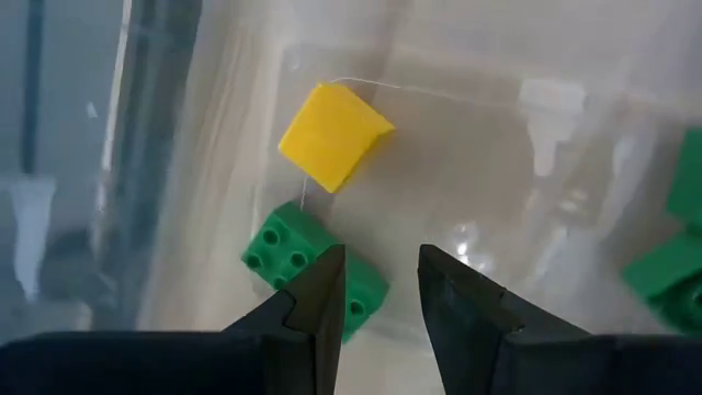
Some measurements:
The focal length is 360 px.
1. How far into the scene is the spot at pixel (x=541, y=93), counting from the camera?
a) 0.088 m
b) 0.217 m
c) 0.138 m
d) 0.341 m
c
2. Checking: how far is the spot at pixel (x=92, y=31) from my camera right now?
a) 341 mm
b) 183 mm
b
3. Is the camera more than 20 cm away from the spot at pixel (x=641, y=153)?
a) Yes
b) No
b
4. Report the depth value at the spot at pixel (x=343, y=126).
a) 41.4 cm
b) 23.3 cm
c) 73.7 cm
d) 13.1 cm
d
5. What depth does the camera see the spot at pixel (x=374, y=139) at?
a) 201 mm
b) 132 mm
b
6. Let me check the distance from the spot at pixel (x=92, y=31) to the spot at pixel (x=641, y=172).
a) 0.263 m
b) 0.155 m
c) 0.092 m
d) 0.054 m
a
